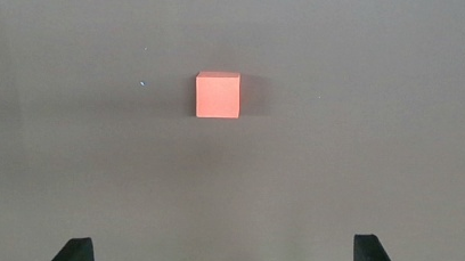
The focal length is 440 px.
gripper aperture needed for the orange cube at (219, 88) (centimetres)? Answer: 6.1 centimetres.
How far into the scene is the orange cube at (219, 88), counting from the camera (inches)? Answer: 25.3 inches.
